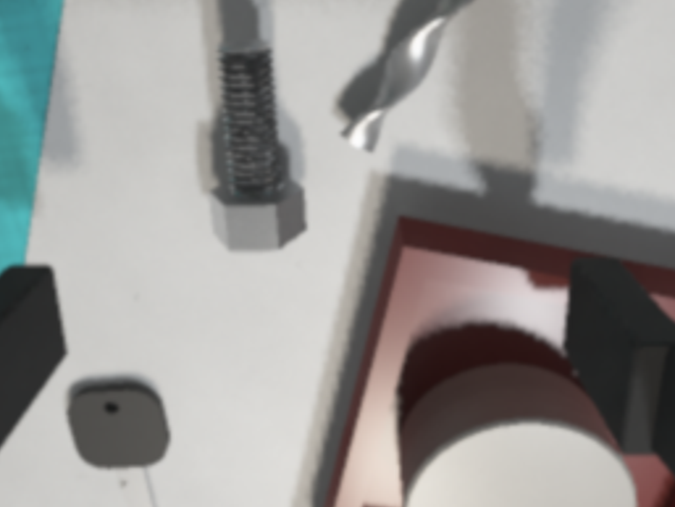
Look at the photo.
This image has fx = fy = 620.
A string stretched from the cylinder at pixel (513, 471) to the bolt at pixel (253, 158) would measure 0.094 m.
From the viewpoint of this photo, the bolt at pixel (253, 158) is 0.130 m away.
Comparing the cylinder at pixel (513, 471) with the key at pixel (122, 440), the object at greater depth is the key.
